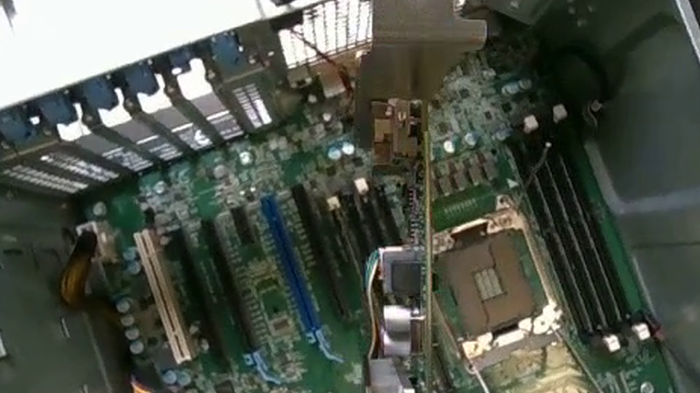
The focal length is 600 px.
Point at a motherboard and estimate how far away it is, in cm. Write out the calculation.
Pixel: (235, 251)
Opposite edges: (134, 391), (616, 232)
Apparent size = √((616 − 134)² + (391 − 232)²) = 508 px
Actual size ≈ 31.7 cm
Distance = focal length × actual size ÷ apparent size = 600 × 31.7 ÷ 508 = 37.4 cm
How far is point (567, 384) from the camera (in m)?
0.380
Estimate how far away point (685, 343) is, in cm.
35.3
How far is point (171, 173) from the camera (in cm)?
39.0
